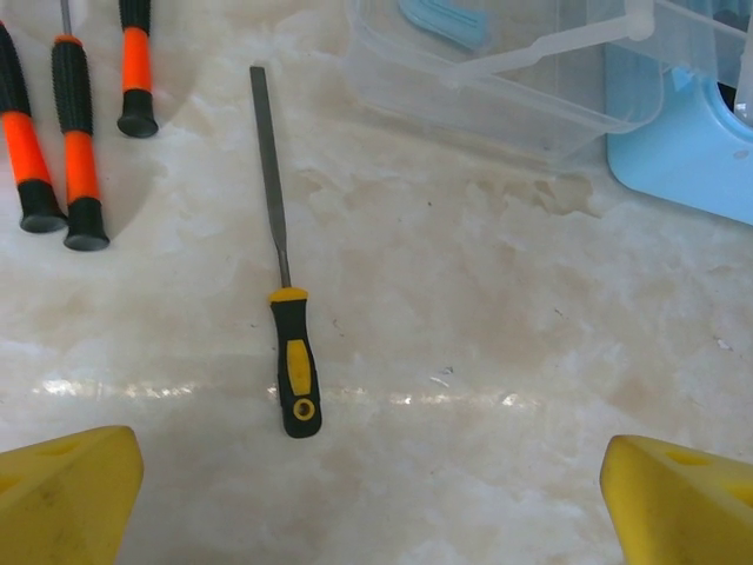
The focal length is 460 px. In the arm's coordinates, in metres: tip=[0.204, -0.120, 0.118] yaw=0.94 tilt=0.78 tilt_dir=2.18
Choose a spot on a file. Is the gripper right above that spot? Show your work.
File: pixel (288, 300)
Where the gripper would land: (296, 435)
Gap right in the picture ≈ -0.006 m
Gap up in the picture ≈ 0.054 m
Picture right, in the arm's axes = (cos(yaw), sin(yaw)) = (cos(0.94), sin(0.94)) = (0.590, 0.808)
Picture up, in the arm's axes = (-sin(yaw), cos(yaw)) = (-0.808, 0.590)
Move = gap right × picture right + gap up × picture up = -0.006 × (0.590, 0.808) + 0.054 × (-0.808, 0.590) = (-0.047, 0.027) m
Goal = tip + move = (0.204, -0.120) + (-0.047, 0.027) = (0.157, -0.093) m
Distance to move = √((-0.047)² + 0.027²) = 0.054 m
Lined up (within 0.02 m)? 0.054 ≥ 0.02, so no
